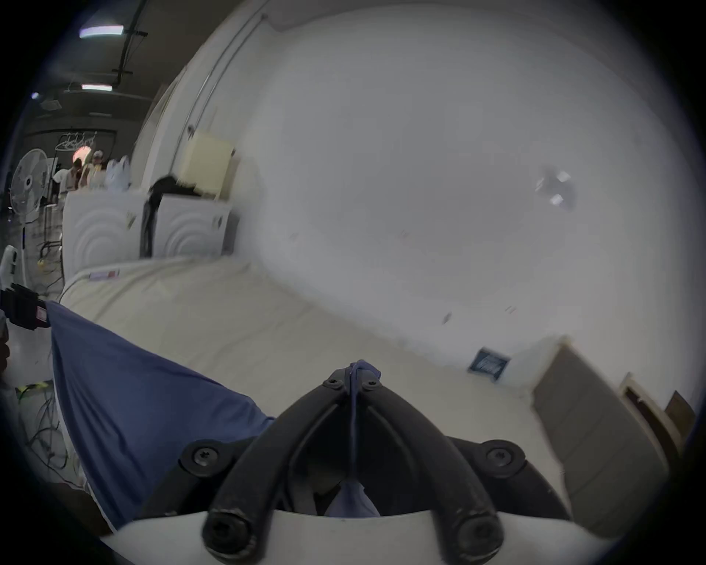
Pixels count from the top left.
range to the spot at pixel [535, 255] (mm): 714
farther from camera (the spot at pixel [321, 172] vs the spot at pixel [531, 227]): spot at pixel [321, 172]
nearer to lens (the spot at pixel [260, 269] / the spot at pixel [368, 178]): spot at pixel [368, 178]
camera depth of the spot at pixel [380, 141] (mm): 951
